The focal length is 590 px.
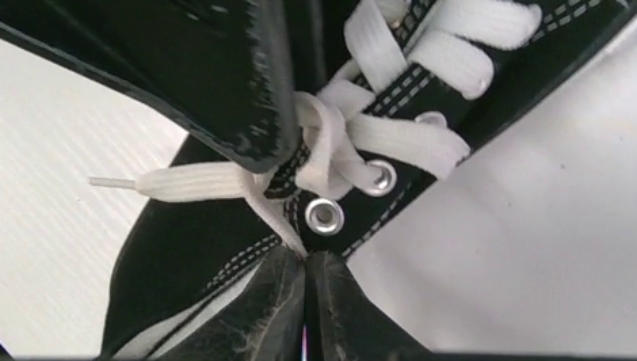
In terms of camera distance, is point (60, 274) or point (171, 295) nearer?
point (171, 295)

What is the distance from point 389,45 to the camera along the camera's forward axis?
0.14 m

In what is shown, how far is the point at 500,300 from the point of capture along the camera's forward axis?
191mm

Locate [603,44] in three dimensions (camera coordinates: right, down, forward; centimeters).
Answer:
(7.0, -3.4, 14.5)

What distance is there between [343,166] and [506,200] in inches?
2.79

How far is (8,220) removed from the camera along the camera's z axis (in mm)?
248

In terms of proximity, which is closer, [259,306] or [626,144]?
[259,306]

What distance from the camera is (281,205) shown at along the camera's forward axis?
0.511 ft

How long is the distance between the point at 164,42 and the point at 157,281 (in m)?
0.10

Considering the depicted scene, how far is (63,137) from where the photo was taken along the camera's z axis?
0.764 ft

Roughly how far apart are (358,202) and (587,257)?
0.08m

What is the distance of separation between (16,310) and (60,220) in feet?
0.17

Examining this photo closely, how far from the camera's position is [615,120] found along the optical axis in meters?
0.17

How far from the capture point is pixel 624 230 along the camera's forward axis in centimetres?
17.7

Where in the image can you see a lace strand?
[281, 219]

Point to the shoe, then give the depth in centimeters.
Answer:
[193,249], 18.4 centimeters

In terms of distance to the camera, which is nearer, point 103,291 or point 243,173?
point 243,173

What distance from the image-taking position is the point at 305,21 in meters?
0.13

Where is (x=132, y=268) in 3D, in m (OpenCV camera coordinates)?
(-0.062, 0.029, 0.195)
